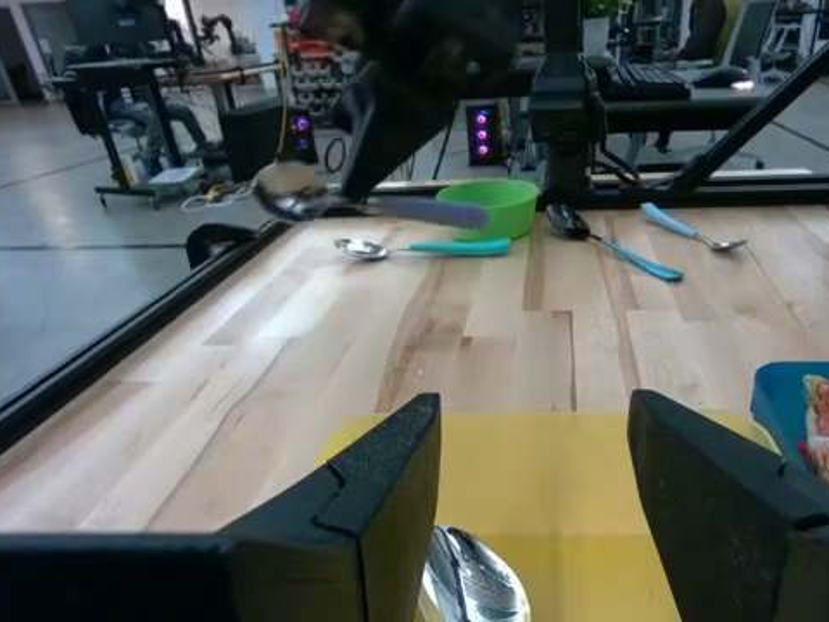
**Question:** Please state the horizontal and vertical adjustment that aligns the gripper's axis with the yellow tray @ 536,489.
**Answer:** right: 1.5 cm, down: 12.0 cm

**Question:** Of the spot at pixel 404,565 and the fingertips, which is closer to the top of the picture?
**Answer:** the fingertips

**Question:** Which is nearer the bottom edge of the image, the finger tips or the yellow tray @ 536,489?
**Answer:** the yellow tray @ 536,489

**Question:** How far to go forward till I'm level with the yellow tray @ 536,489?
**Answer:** about 13.5 cm

